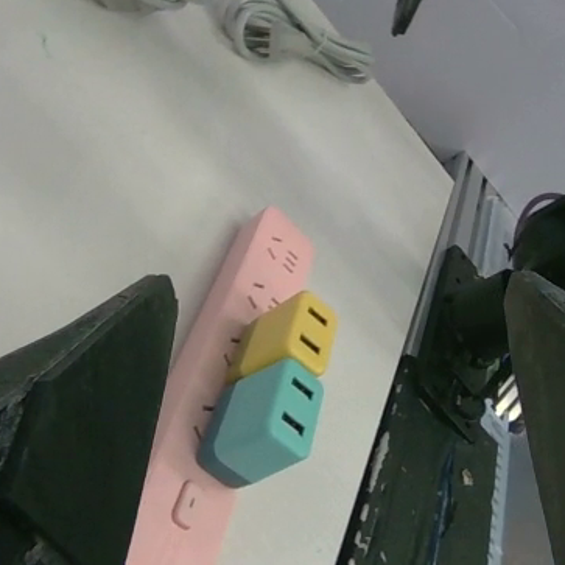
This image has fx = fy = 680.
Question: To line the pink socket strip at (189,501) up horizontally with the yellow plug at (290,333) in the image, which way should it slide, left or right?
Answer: right

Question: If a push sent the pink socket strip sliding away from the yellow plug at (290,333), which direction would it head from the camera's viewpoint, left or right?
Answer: left

